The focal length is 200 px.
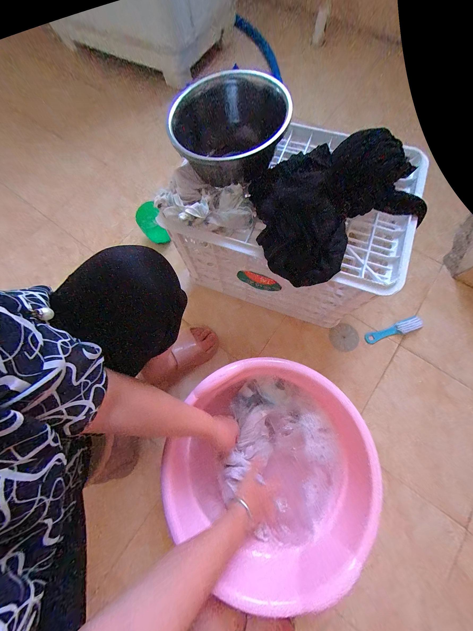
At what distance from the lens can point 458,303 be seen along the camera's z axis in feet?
1.965

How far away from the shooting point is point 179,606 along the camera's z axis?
230 millimetres

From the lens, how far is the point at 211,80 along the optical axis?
0.364 meters

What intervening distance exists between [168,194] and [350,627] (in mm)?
950

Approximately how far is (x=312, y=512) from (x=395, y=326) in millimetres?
498

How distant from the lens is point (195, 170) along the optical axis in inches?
12.96

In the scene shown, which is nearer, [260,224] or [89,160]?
[260,224]

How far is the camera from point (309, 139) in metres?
0.437

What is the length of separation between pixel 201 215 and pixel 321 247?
8.36 inches

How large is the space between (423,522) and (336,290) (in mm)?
585

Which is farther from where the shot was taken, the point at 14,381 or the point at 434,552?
the point at 434,552

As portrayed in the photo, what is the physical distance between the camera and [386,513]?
1.546 feet

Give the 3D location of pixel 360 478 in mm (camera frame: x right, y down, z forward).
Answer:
(250, 328, 407)

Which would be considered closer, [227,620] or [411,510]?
[227,620]

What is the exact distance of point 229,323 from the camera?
60.2 cm

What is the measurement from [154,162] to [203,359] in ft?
2.621

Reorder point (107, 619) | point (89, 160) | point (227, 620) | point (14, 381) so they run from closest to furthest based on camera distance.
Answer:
point (14, 381)
point (107, 619)
point (227, 620)
point (89, 160)

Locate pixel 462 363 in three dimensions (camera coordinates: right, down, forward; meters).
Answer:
(0.612, 0.129, 0.547)

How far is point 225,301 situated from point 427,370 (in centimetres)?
58.5

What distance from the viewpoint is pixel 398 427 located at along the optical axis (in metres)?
0.519

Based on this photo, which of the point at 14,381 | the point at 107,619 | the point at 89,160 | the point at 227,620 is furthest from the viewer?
the point at 89,160

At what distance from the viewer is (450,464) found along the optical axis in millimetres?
501

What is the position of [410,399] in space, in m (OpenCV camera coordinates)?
(0.458, 0.222, 0.533)
